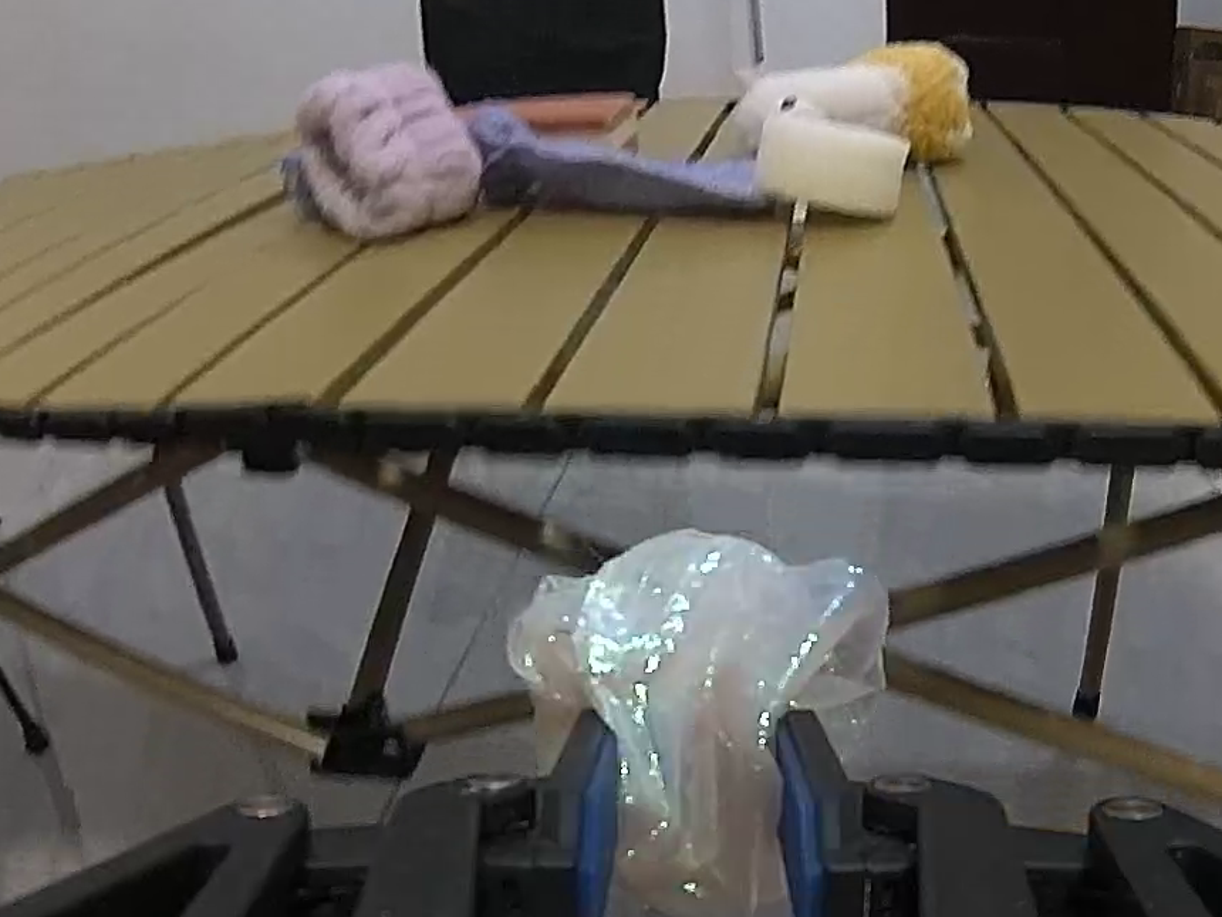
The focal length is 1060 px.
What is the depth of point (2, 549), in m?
0.412
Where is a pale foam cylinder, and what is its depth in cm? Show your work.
Pixel: (824, 164)
Opposite edges: (759, 146), (900, 181)
Span in pixels = sqrt((900 - 759)**2 + (181 - 146)**2) = 145 px
Physical span ~ 5.7 cm
Depth = focal length * physical span / span in pixels = 1060 * 5.7 / 145 = 41.7 cm
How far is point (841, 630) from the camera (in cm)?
13.9
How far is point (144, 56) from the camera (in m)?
1.939
